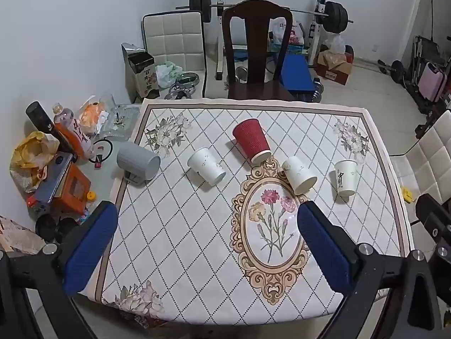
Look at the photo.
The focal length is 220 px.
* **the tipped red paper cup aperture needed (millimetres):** 73
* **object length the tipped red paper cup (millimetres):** 128
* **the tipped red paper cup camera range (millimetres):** 593
